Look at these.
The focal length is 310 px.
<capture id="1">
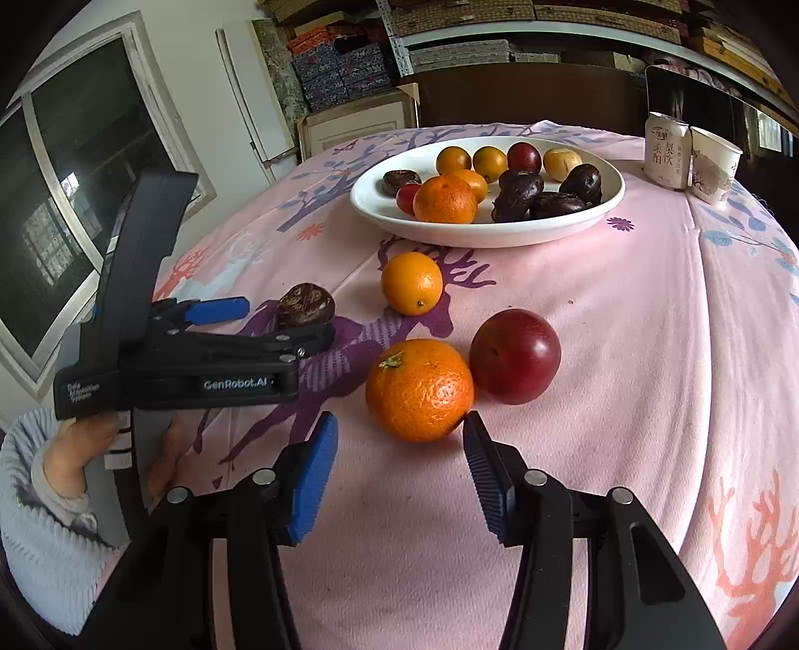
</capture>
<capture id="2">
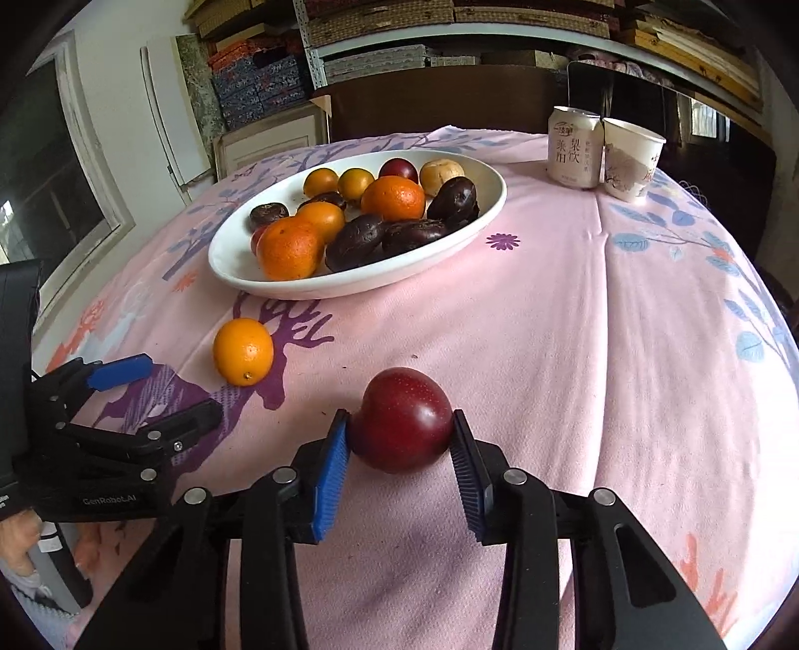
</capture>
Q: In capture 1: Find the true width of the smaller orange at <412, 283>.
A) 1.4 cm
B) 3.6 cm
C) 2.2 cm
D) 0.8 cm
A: B) 3.6 cm
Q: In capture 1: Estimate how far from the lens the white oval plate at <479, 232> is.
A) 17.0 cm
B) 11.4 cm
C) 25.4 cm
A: A) 17.0 cm
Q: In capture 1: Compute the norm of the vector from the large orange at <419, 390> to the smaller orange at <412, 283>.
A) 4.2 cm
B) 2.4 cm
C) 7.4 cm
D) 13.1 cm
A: C) 7.4 cm
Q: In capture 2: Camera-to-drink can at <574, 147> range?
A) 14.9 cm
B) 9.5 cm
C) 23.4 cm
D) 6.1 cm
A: C) 23.4 cm
